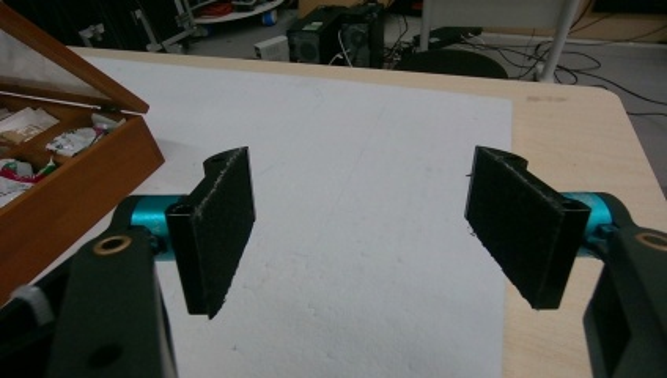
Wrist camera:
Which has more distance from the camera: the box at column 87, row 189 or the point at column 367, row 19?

The point at column 367, row 19.

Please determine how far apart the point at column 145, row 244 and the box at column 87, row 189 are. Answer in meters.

0.241 meters.

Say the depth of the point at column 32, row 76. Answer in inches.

11.0 inches.

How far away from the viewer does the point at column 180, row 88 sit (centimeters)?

44.3 centimeters.

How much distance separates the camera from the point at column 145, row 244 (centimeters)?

6.9 centimeters.

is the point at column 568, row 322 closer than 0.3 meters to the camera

Yes.

